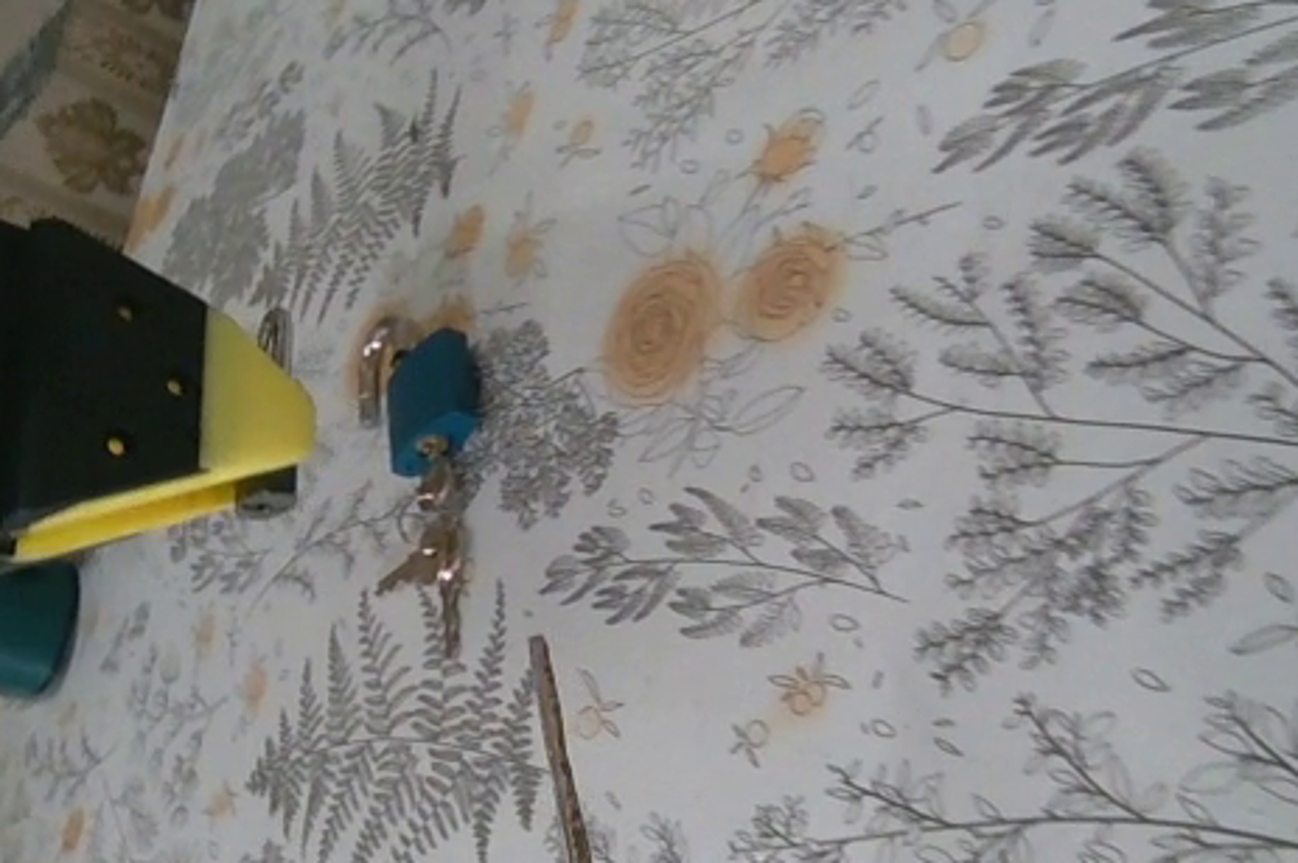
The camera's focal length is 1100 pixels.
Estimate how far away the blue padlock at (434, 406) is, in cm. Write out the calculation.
Real size ≈ 3.9 cm
Endpoints: (434, 334), (434, 458)
Apparent size = 458 - 334 = 124 px
Depth = focal length × real size / apparent size = 1100 × 3.9 / 124 = 34.6 cm
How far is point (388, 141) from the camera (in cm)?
44.3
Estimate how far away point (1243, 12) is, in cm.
19.6
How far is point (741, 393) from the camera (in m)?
0.262
